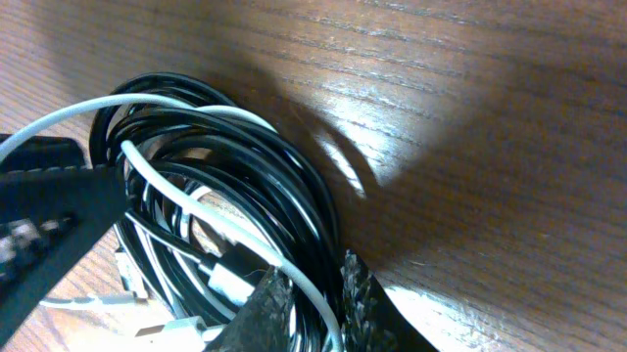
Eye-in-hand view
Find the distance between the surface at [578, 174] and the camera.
2.7 inches.
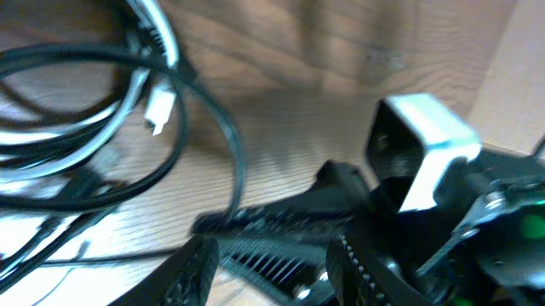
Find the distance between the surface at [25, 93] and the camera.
4.3 inches.
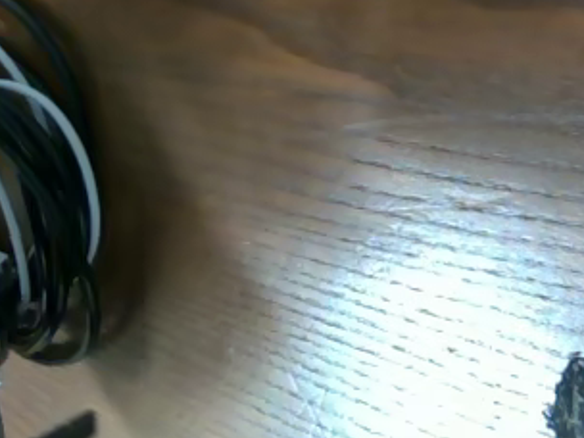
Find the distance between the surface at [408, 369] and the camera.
5.8 inches.
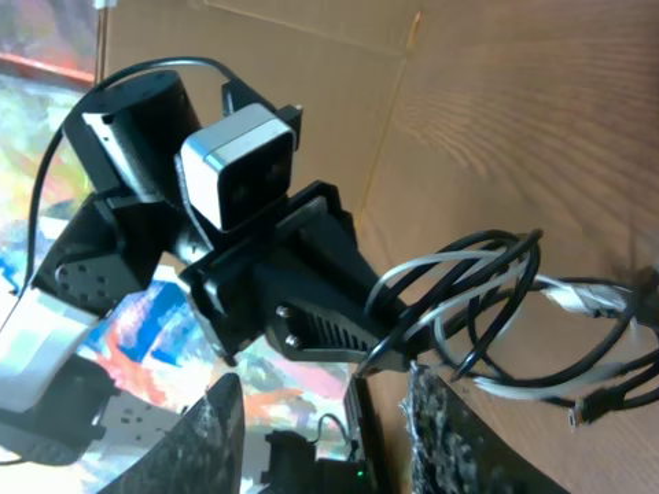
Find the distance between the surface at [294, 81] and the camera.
35.2 inches.
